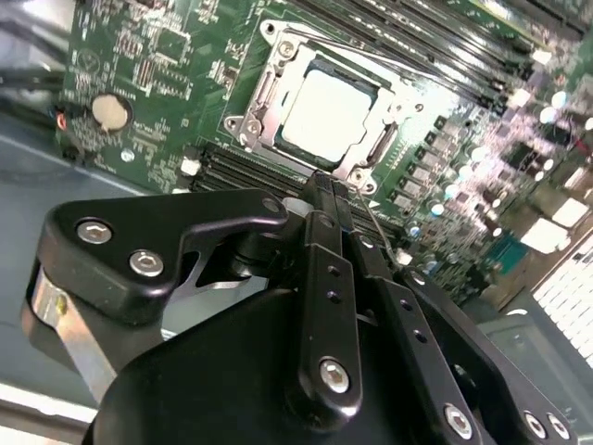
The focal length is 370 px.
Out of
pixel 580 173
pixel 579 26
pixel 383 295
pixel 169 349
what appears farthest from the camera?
pixel 580 173

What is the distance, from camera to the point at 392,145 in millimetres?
222

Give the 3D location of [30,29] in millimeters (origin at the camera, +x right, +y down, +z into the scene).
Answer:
(-153, -110, 209)

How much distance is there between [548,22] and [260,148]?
0.164 meters

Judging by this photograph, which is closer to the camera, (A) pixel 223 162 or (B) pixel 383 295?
(B) pixel 383 295

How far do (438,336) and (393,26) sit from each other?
160 mm

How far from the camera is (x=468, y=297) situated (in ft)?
0.894

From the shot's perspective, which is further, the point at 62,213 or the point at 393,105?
the point at 393,105

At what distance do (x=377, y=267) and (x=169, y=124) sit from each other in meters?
0.164

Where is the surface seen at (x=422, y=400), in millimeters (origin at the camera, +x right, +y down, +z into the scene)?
(23, 33, 66)

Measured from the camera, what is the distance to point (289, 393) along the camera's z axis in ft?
0.203

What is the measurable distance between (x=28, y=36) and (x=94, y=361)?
23.0 cm

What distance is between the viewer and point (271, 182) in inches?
9.19

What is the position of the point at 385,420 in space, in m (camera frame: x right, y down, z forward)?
(0.017, 0.036, 0.066)

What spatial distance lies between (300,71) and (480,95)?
10.2 centimetres

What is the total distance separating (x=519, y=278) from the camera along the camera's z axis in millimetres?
240

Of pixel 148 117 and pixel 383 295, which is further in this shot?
pixel 148 117

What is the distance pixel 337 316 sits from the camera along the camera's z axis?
7.7 cm

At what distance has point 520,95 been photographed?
19.0 cm

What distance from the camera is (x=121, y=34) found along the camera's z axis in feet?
0.643

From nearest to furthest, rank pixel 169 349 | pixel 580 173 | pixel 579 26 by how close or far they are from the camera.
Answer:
pixel 169 349
pixel 579 26
pixel 580 173

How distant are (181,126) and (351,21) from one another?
112 mm

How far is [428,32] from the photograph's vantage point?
0.191m
